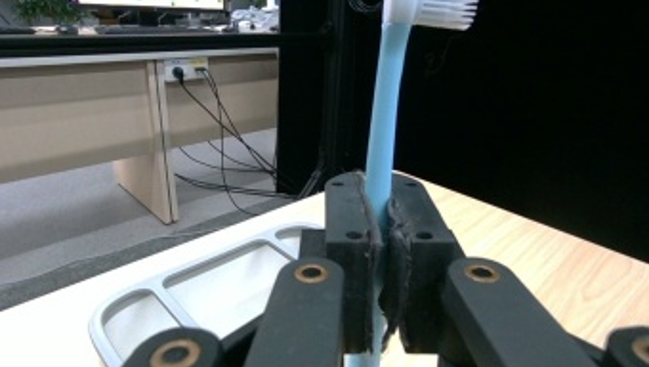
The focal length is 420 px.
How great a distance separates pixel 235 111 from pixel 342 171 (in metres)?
0.580

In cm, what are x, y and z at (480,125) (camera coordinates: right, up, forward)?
(44.3, 16.6, 116.2)

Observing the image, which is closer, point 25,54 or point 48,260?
point 25,54

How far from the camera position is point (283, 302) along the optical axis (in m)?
0.065

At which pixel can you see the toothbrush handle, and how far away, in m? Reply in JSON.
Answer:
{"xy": [382, 104], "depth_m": 0.092}

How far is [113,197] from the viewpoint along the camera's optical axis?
204.0 centimetres

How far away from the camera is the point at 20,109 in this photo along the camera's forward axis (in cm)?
129.5

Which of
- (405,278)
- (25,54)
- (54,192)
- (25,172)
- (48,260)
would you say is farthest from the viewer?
(54,192)

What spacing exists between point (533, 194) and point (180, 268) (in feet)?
3.496

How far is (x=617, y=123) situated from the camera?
90.6 cm

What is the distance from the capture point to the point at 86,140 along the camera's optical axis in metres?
1.458

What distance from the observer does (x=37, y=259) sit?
1.570 m

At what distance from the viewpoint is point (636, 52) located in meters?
0.861

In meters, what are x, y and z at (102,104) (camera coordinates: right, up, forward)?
(-0.766, 0.274, 1.444)

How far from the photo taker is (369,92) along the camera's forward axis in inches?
55.62

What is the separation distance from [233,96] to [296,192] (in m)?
0.506

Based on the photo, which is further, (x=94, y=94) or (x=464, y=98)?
(x=94, y=94)

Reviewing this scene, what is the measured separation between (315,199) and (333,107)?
3.035ft
